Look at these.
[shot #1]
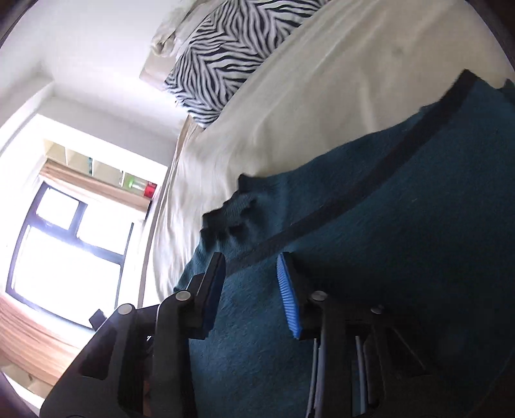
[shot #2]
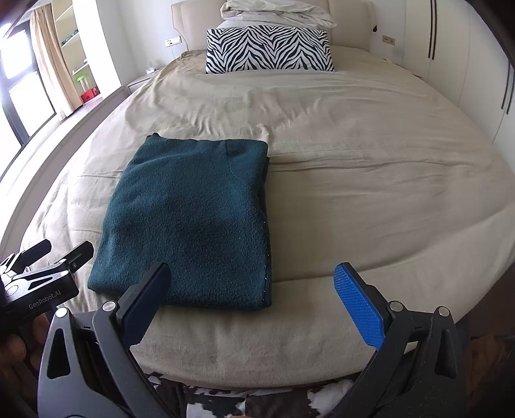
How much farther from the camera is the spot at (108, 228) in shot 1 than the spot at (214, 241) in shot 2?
188.3cm
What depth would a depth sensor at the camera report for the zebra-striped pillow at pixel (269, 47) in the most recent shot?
62.5cm
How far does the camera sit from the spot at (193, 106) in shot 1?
58.9cm
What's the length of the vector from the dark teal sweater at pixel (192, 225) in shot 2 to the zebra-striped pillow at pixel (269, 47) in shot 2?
80.9cm
